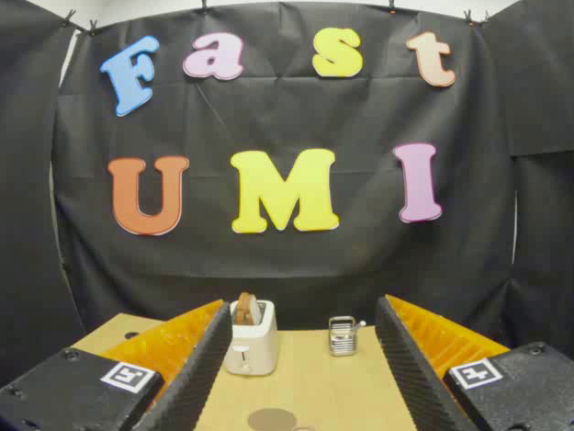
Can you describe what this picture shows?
A gripper with two fingers faces a wooden table holding a couple of small objects, with colorful letters on a black backdrop behind it.

130cm: is the spot @ (342, 335) farther than that from the camera? Return a boolean.
false

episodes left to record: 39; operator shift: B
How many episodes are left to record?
39 episodes

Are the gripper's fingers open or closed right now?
The gripper is open.

I want to know how far the wooden table @ (348, 405) is from the camera.
49.5cm

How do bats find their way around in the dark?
Many bats use echolocation, making sounds and listening for the echoes.

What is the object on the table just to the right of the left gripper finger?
A small white toaster

